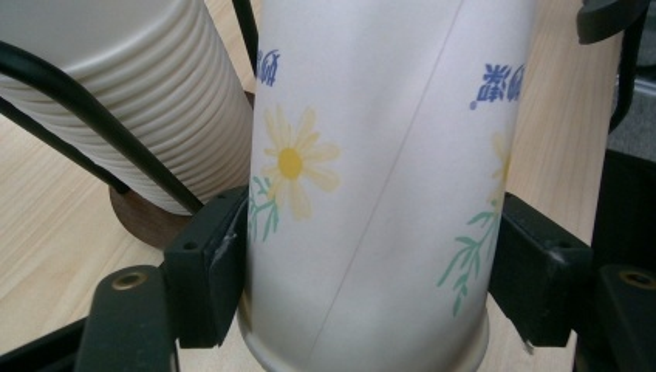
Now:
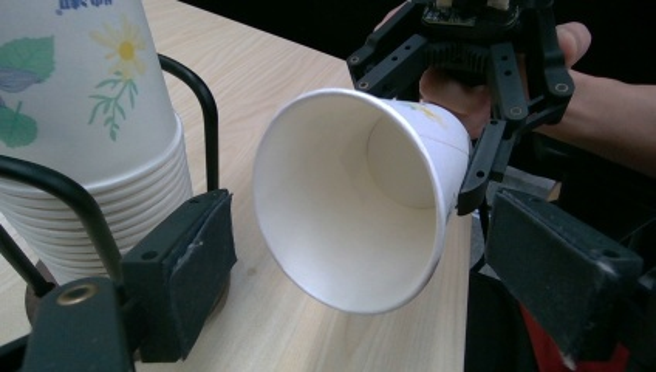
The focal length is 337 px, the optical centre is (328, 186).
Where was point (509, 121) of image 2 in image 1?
moved
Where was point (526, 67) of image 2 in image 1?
out of view
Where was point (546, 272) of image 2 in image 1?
on the gripper
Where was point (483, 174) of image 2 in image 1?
moved
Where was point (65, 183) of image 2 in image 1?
[23, 61]
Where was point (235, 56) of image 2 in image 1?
out of view
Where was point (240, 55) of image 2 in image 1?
out of view
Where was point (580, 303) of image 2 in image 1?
on the gripper
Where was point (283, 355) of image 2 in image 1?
hidden
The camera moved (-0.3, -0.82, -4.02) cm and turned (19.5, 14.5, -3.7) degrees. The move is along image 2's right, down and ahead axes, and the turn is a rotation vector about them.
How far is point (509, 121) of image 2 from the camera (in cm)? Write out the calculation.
Same point in image 1: it moved, so can't triangulate
Estimated depth ≈ 14.4 cm
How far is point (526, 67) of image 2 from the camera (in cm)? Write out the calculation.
Same point in image 1: out of view, so can't triangulate
Estimated depth ≈ 16.8 cm
